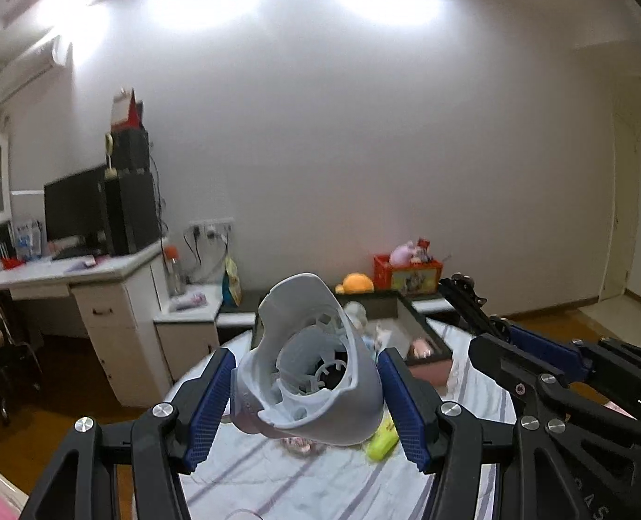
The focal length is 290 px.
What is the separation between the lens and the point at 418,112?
138.4cm

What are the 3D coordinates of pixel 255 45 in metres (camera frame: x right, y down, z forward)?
(-0.317, -1.145, 1.179)

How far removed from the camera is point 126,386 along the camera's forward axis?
3.382 ft

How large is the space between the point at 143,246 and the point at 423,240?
1458 mm

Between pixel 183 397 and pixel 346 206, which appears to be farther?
pixel 346 206

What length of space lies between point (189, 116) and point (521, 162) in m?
2.055

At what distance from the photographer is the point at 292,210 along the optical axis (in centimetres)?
145.0

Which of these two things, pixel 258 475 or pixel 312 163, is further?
pixel 312 163

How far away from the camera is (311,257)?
5.014 feet

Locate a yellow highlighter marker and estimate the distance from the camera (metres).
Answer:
(381,440), 0.264 metres

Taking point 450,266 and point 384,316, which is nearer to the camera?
point 384,316

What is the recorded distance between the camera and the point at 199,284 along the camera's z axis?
146.0 centimetres

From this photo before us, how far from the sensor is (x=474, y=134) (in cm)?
144.9

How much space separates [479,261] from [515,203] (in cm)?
49.5

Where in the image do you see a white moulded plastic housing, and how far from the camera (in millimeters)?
[311, 372], 102 millimeters

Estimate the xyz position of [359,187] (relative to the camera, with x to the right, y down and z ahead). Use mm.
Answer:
(204, -381, 1460)

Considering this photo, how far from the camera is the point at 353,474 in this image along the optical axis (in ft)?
0.769

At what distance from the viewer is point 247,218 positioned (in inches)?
56.36

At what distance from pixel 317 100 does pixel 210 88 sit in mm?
556
